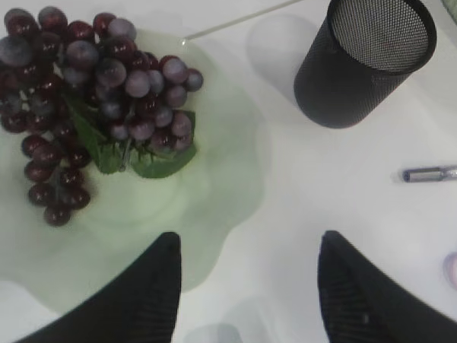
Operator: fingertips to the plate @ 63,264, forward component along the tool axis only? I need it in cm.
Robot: 13.9 cm
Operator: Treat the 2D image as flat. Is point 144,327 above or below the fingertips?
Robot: below
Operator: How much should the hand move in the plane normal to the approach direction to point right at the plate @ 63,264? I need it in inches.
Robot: 5.6 in to the left and 4.2 in down
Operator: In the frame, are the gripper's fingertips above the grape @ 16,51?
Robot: no
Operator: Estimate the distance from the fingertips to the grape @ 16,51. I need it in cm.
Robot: 20.0 cm
